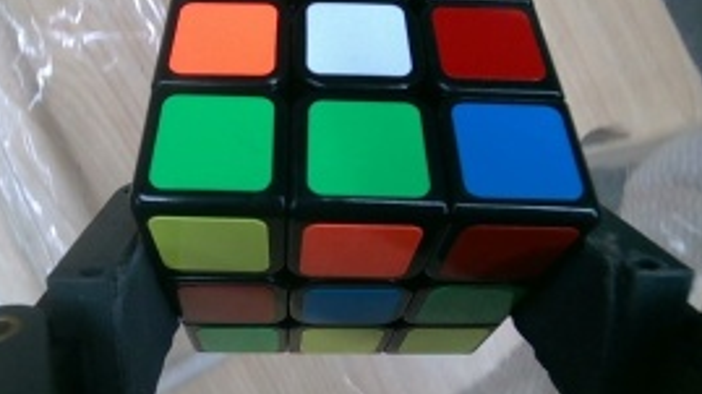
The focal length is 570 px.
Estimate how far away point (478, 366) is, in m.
0.282
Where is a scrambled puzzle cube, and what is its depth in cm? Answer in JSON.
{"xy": [356, 131], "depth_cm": 7.3}
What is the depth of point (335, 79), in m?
0.077
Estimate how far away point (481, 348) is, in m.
0.283
